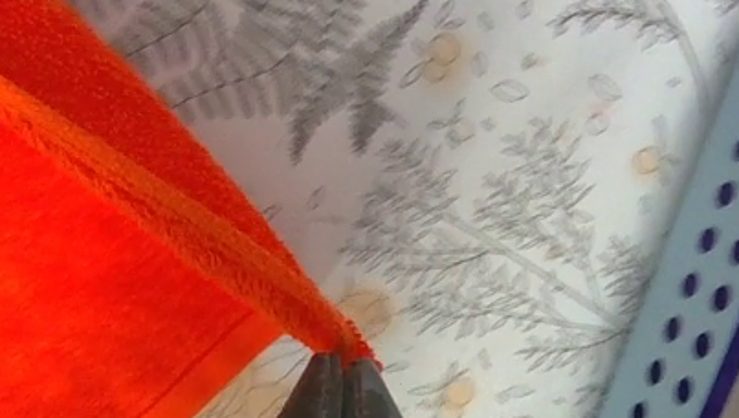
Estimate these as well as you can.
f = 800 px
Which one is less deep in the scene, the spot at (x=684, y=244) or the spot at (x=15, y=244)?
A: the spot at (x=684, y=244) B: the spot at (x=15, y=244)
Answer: B
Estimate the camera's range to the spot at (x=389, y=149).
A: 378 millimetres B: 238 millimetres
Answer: B
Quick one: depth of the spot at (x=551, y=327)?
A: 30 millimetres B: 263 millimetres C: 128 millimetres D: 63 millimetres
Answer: B
